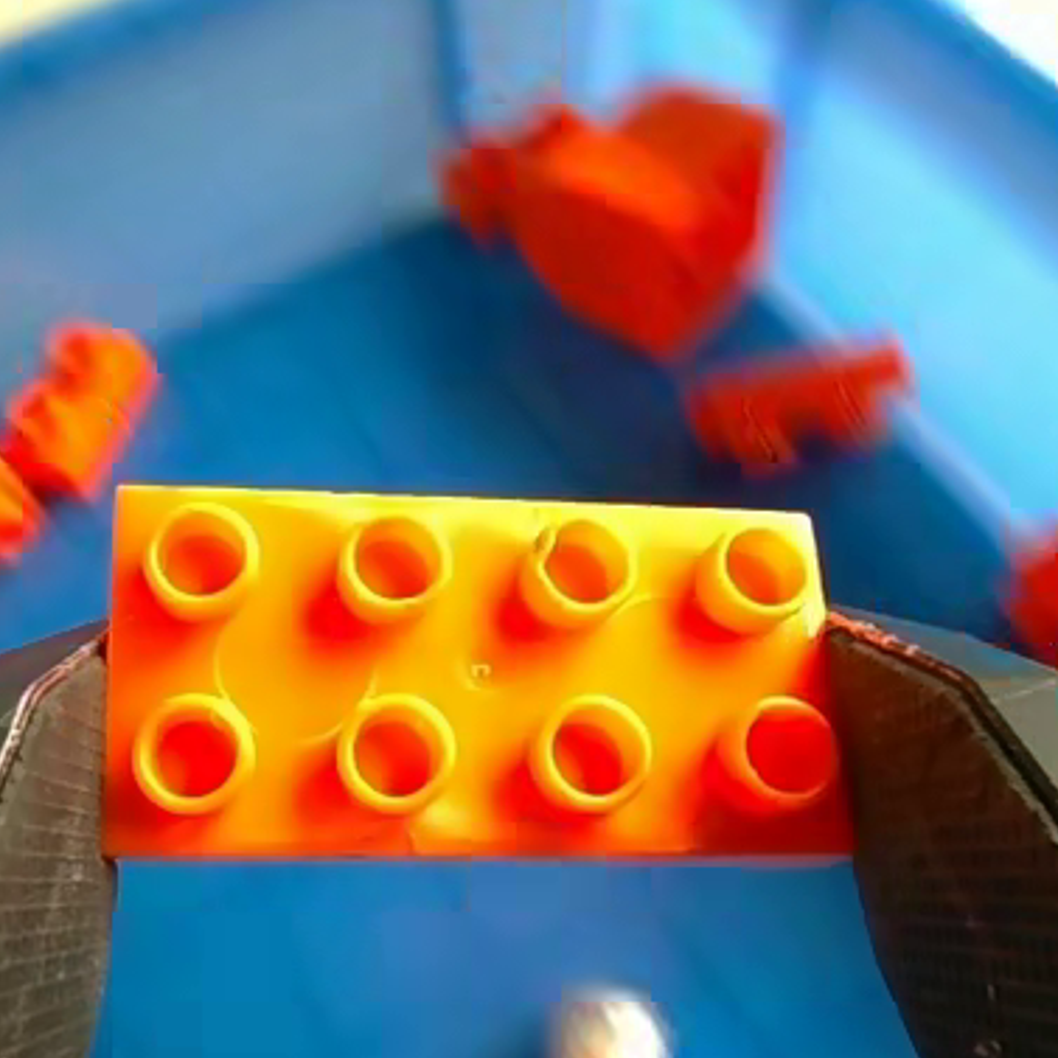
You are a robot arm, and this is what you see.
Taking its longest dimension, the wide orange plastic toy brick at (x=355, y=674) measures about 0.059 m.
A gripper closing on the wide orange plastic toy brick at (x=355, y=674) needs an opening of about 0.030 m.
